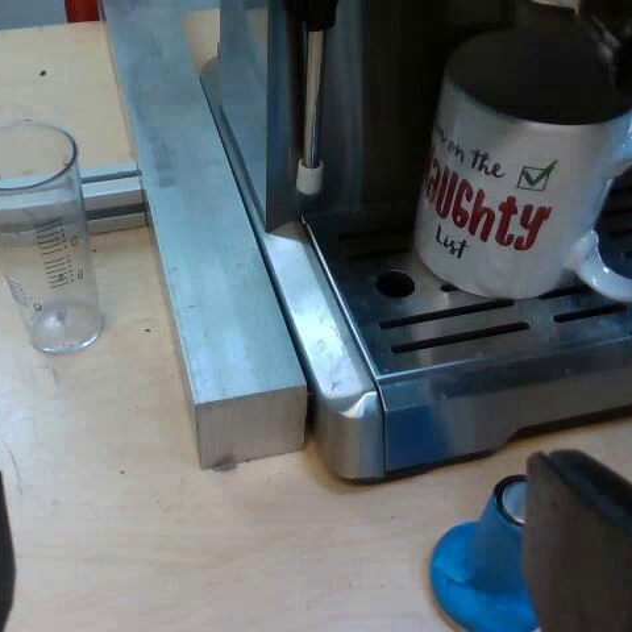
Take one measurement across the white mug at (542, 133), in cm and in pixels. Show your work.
True size ≈ 11.3 cm
Opposite edges: (539, 293), (545, 33)
Size in pixels = √((545 − 539)² + (293 − 33)²) = 260 px
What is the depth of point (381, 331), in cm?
36.2
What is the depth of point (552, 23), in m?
0.346
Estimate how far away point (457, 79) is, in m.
0.334
